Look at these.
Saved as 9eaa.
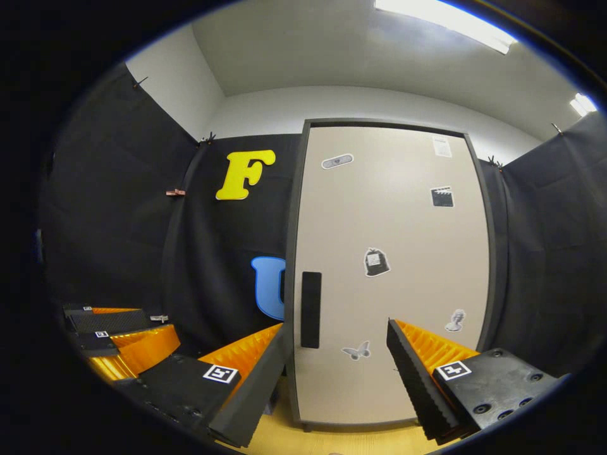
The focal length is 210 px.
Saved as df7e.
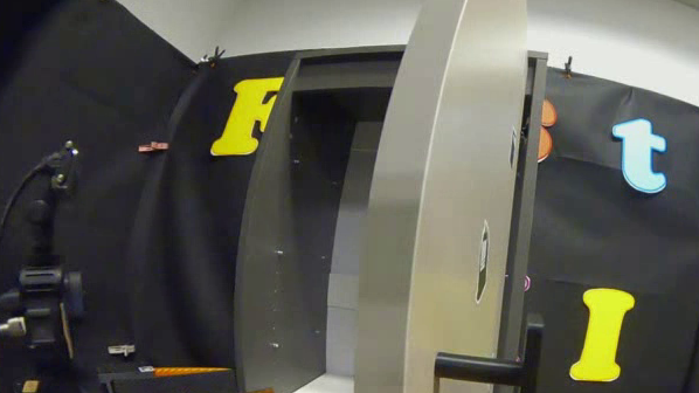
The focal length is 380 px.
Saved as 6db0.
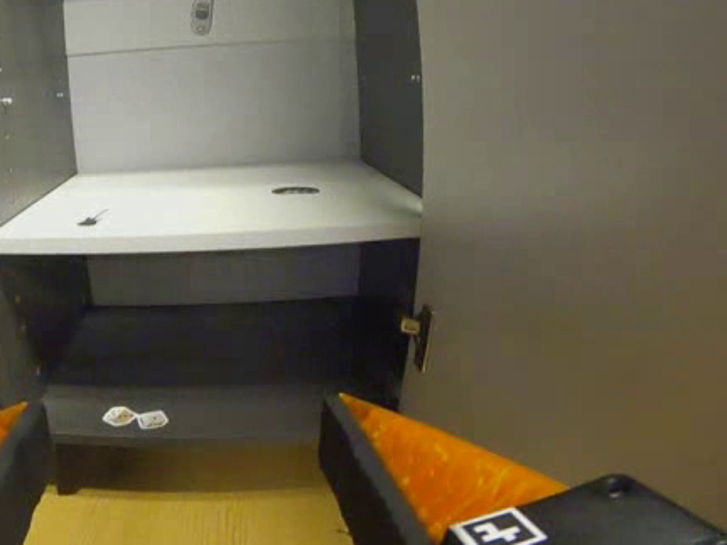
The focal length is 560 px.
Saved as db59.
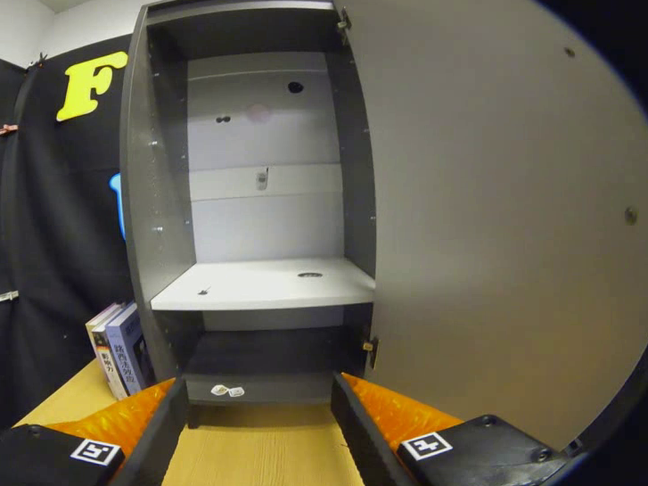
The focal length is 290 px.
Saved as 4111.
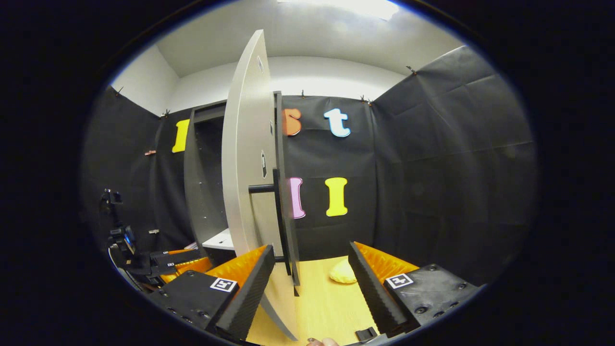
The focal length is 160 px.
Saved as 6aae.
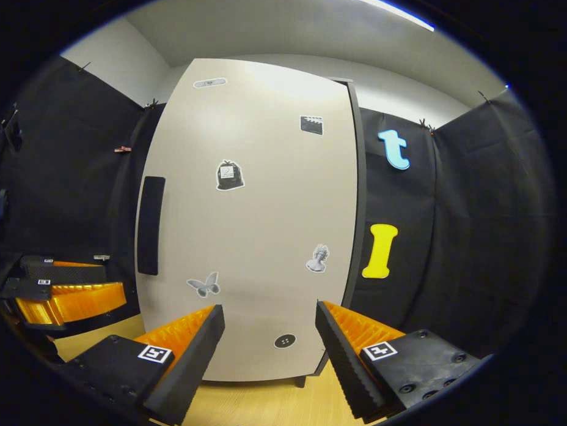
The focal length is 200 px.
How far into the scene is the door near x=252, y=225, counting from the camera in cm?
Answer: That's 32.7 centimetres.
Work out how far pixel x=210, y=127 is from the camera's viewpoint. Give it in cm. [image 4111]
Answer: About 61.5 centimetres from the camera.
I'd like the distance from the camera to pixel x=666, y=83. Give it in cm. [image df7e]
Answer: 98.5 centimetres from the camera.
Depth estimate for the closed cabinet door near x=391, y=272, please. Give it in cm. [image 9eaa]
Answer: I'd say 30.0 centimetres.
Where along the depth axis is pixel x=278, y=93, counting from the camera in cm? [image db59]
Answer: Estimated at 59.1 centimetres.
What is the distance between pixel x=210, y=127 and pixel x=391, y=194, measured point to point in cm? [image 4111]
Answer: Around 123.9 centimetres, point to point.
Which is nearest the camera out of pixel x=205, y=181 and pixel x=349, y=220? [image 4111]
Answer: Pixel x=205, y=181 is the nearer one.
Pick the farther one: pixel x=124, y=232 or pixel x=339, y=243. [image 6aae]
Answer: I think pixel x=124, y=232.
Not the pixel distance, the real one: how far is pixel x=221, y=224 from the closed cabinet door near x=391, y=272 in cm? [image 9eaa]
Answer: Just about 86.7 centimetres.
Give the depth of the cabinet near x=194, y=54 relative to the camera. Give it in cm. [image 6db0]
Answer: About 54.9 centimetres.
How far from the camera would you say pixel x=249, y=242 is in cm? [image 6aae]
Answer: Somewhere near 32.5 centimetres.
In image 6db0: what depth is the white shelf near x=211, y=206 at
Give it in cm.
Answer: Around 45.2 centimetres.
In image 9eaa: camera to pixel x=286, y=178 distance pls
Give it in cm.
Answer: About 96.9 centimetres.
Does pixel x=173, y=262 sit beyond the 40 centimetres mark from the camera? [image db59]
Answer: yes
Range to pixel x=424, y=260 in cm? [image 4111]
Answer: 63.8 centimetres or so.
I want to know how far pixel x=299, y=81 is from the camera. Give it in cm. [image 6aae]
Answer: Somewhere near 35.5 centimetres.
